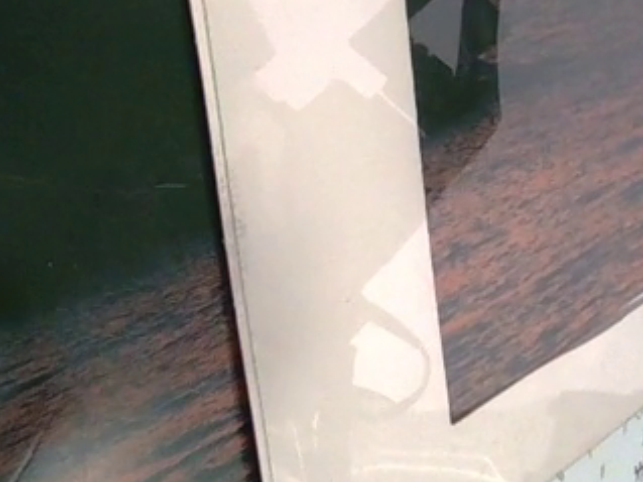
Query: From this vantage point, how far off is the surface at x=184, y=11?
Result: Around 12 centimetres
Query: Tell me the distance from the viewpoint to the surface at x=3, y=180.
Result: Around 10 centimetres
Query: Where along the depth axis is the surface at x=208, y=434, counting from the camera?
Result: Around 13 centimetres
Query: Quick one: depth of the surface at x=468, y=372?
Result: Around 18 centimetres
Query: Can you tell how far the surface at x=281, y=466 is from the camera?
Result: Around 14 centimetres
Query: depth check: the surface at x=261, y=456 vs the surface at x=575, y=146, which is farther
Result: The surface at x=575, y=146
Query: What's the length of the vector from the surface at x=3, y=180 to the surface at x=261, y=456?
Result: Around 6 centimetres
